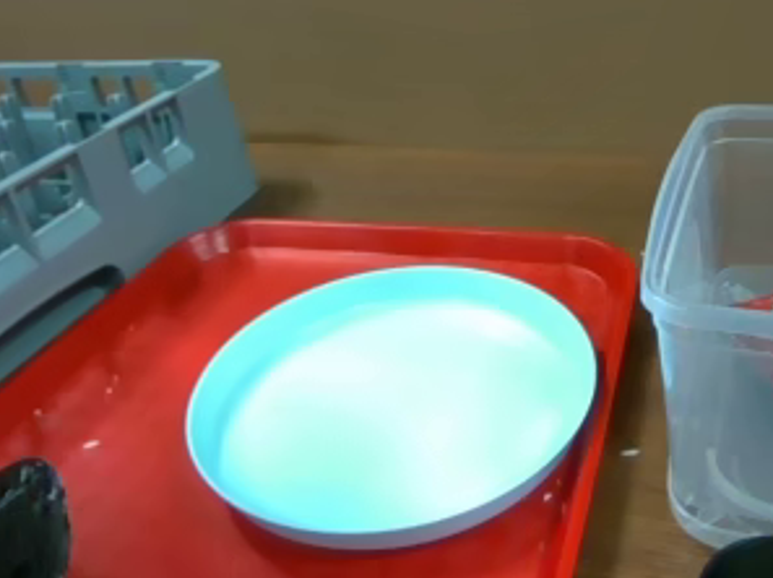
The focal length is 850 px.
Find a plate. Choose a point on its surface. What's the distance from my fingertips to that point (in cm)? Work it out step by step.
Where the fingertips would meet: pixel (469, 503), depth ≈ 9.5 cm
Plate: pixel (389, 404), depth ≈ 39.4 cm
Ahead = object depth - fingertip depth = 39.4 - 9.5 = 29.9 cm
Right of the fingertips ≈ -3.8 cm
Down from the fingertips ≈ 6.4 cm
Straight-line distance = √(ahead² + right² + down²) = √(29.9² + (-3.8)² + 6.4²) = 30.8 cm
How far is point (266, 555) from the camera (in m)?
0.324
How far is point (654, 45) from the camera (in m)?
0.587
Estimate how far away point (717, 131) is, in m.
0.403
